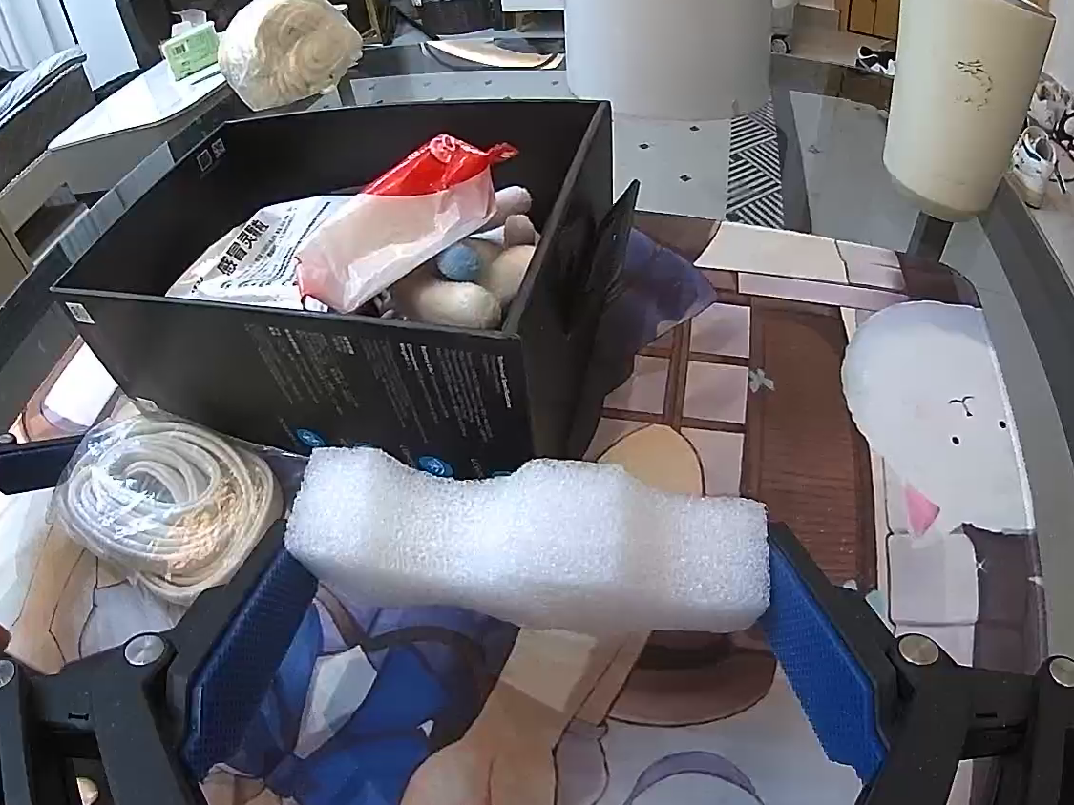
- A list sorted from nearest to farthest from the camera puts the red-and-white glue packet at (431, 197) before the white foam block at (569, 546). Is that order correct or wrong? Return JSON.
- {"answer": "wrong"}
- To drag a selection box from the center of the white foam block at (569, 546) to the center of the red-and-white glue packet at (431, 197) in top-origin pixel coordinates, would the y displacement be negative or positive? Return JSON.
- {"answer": "negative"}
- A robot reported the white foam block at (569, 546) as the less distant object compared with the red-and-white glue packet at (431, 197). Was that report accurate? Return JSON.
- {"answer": "yes"}
